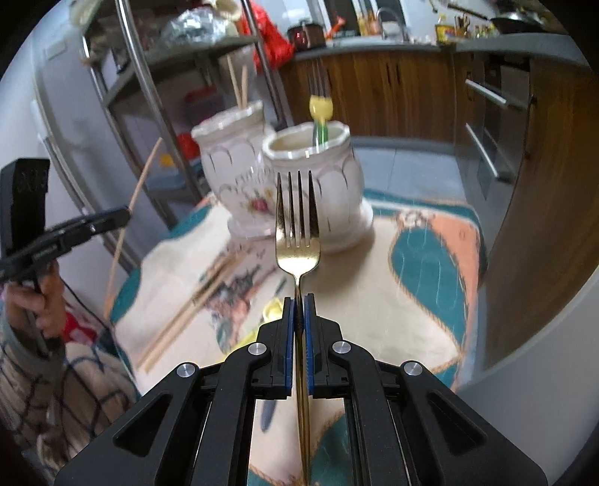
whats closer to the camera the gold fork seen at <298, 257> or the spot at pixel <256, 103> Pretty sure it's the gold fork seen at <298, 257>.
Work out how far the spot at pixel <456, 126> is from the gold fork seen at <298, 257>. Close to 159.5 cm.
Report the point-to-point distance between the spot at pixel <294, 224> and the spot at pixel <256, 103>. It's about 16.6 cm.
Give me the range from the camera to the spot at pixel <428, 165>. Approximately 123.7 cm.
